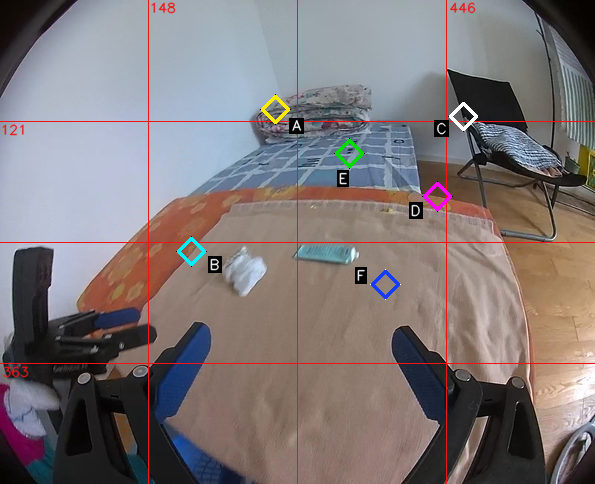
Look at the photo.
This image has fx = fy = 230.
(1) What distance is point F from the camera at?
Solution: Roughly 12.7 inches
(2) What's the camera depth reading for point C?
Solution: Roughly 35.4 inches
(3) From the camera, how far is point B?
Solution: Roughly 20.7 inches
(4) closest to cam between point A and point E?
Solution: Point E
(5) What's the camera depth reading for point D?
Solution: Roughly 43.0 inches
